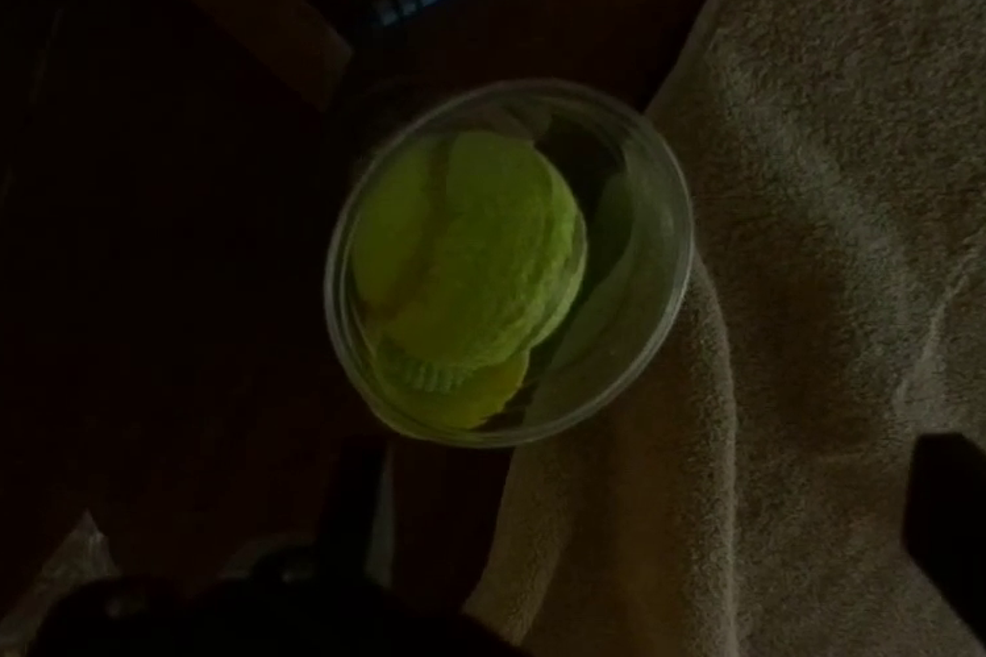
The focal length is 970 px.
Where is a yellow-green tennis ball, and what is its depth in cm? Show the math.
Pixel: (470, 223)
Opposite edges: (467, 133), (467, 369)
Size in the image = 369 - 133 = 236 px
True size ≈ 6.0 cm
Distance from the camera = focal length * true size / size in the image = 970 * 6.0 / 236 = 24.7 cm
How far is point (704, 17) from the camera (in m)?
0.34
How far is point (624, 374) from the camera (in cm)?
26.2
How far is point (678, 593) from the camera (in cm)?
42.9
